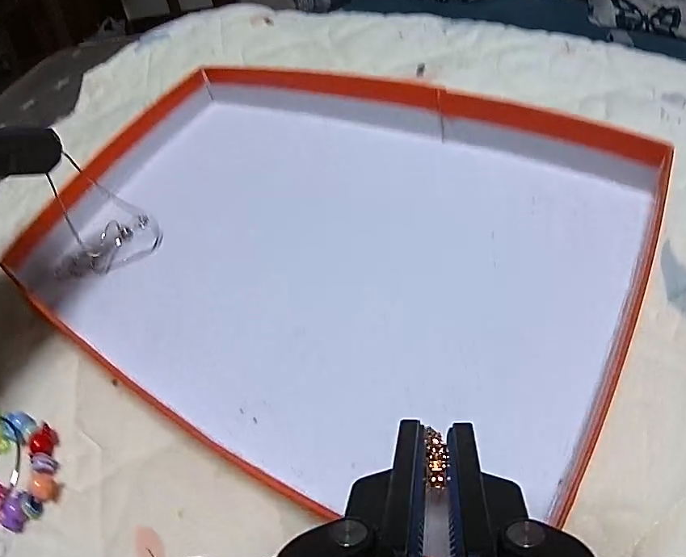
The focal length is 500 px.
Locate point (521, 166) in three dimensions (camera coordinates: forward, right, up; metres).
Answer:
(0.223, 0.084, 0.055)

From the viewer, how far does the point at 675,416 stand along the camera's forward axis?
135 mm

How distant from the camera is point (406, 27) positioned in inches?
14.11

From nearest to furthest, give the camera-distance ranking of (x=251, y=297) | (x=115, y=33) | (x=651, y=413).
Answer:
(x=651, y=413), (x=251, y=297), (x=115, y=33)

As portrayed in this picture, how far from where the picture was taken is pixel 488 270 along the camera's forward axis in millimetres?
189

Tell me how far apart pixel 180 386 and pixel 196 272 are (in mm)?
59

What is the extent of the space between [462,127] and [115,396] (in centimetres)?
20.7

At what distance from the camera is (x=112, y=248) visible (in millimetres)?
258

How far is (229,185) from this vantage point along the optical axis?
10.43 inches

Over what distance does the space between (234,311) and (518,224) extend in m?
0.125

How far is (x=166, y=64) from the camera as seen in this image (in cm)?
39.6

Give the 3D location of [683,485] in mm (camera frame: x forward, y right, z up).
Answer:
(120, 106, -67)

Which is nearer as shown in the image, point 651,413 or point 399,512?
point 399,512

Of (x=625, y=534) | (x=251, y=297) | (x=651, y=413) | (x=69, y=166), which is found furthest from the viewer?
(x=69, y=166)

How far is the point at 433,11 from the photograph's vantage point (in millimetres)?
1244

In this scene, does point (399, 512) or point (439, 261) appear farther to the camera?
point (439, 261)

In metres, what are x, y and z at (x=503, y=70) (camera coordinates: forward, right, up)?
(0.293, 0.101, 0.139)

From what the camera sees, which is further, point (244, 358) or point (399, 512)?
point (244, 358)

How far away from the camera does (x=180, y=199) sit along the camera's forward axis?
0.880 ft

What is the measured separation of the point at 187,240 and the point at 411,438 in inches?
6.88

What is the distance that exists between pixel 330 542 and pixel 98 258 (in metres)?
0.233

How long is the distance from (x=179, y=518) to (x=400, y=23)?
0.374 meters

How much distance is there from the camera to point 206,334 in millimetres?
201
